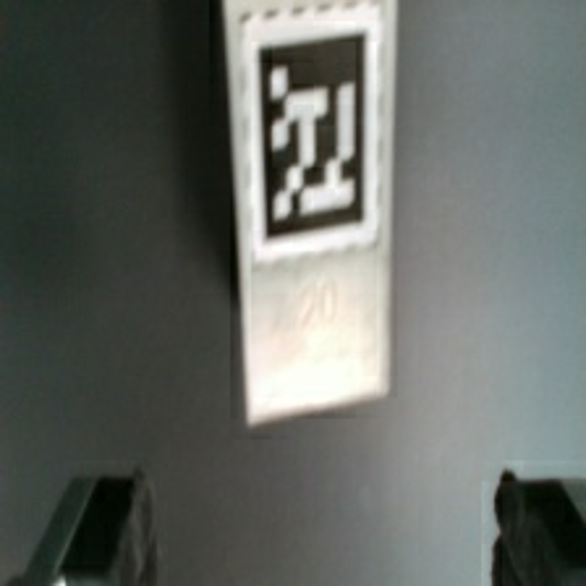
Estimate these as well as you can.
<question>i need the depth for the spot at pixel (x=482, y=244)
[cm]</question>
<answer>Looks like 12.1 cm.</answer>
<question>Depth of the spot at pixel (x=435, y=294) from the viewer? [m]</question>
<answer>The spot at pixel (x=435, y=294) sits about 0.121 m away.</answer>
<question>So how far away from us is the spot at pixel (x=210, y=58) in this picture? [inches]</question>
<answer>Roughly 4.0 in.</answer>
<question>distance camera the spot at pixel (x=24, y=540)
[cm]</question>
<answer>Estimated at 11.8 cm.</answer>
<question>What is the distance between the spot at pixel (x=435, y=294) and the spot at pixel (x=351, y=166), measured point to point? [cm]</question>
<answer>Around 5.4 cm.</answer>
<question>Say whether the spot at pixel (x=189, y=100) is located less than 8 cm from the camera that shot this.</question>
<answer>no</answer>
